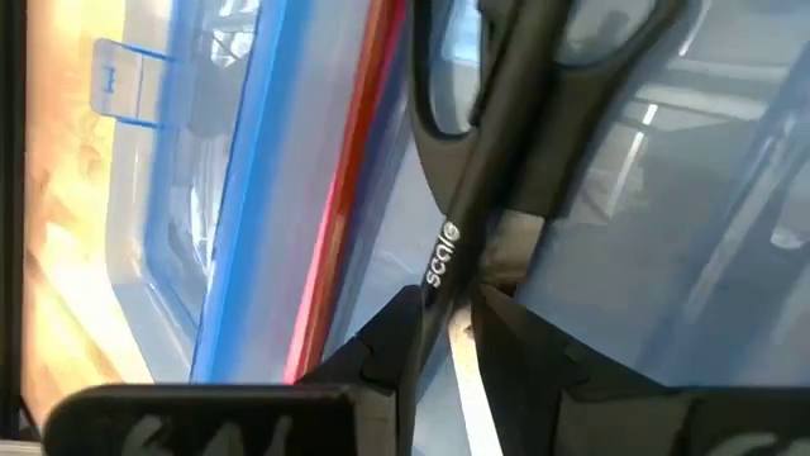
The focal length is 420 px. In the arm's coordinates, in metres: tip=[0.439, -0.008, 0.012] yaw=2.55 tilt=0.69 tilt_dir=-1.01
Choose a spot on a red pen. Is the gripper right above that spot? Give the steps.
Red pen: at (343, 217)
Where the gripper would land: (447, 300)
Error right in the picture ≈ -0.042 m
Error up in the picture ≈ 0.020 m
Picture right, in the arm's axes = (cos(yaw), sin(yaw)) = (cos(2.55), sin(2.55)) = (-0.830, 0.558)
Picture up, in the arm's axes = (-sin(yaw), cos(yaw)) = (-0.558, -0.830)
Move = error right · picture right + error up · picture up = -0.042 · (-0.830, 0.558) + 0.020 · (-0.558, -0.830) = (0.024, -0.040) m
Goal = tip + move = (0.439, -0.008) + (0.024, -0.040) = (0.463, -0.048) m
Length of the move = √(0.024² + (-0.040)²) = 0.047 m
Lined up (within 0.02 m)? 0.047 ≥ 0.02, so no
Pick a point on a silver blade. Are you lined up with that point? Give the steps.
Silver blade: at (471, 388)
Where the gripper would land: (447, 300)
Error right in the picture ≈ 0.004 m
Error up in the picture ≈ -0.026 m
Picture right, in the arm's axes = (cos(yaw), sin(yaw)) = (cos(2.55), sin(2.55)) = (-0.830, 0.558)
Picture up, in the arm's axes = (-sin(yaw), cos(yaw)) = (-0.558, -0.830)
Move = error right · picture right + error up · picture up = 0.004 · (-0.830, 0.558) + (-0.026) · (-0.558, -0.830) = (0.011, 0.024) m
Goal = tip + move = (0.439, -0.008) + (0.011, 0.024) = (0.450, 0.016) m
Length of the move = √(0.011² + 0.024²) = 0.026 m
Lined up (within 0.02 m)? 0.026 ≥ 0.02, so no
